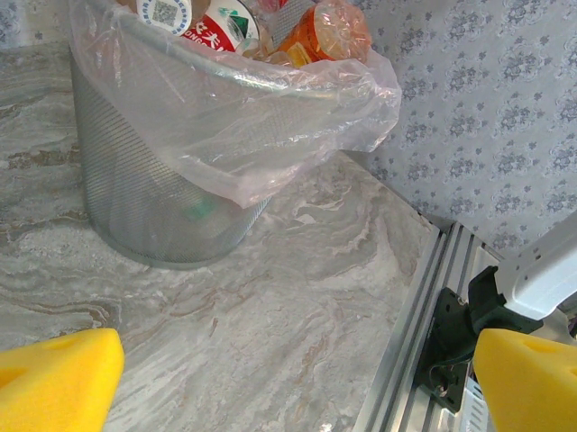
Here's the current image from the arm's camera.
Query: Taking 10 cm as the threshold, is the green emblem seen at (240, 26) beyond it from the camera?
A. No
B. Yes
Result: B.
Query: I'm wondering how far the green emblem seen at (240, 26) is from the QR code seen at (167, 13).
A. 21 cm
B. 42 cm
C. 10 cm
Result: C.
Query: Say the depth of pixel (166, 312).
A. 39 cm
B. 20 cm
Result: A.
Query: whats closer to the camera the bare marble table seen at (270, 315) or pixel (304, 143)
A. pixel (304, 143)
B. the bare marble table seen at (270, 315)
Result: A.
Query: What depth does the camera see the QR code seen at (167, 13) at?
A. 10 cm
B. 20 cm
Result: B.
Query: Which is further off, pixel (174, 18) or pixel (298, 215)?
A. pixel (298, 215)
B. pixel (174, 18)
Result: A.
